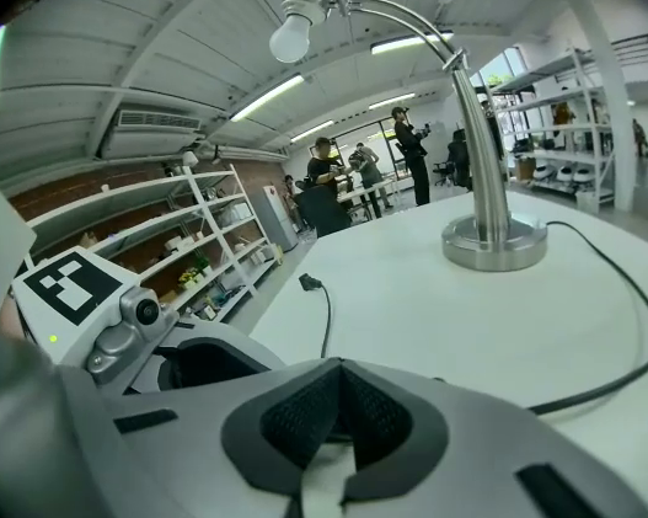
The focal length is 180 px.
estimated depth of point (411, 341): 0.5 feet
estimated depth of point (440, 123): 13.3 feet
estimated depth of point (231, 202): 10.1 feet
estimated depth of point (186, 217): 7.3 feet
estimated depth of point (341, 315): 0.7 feet
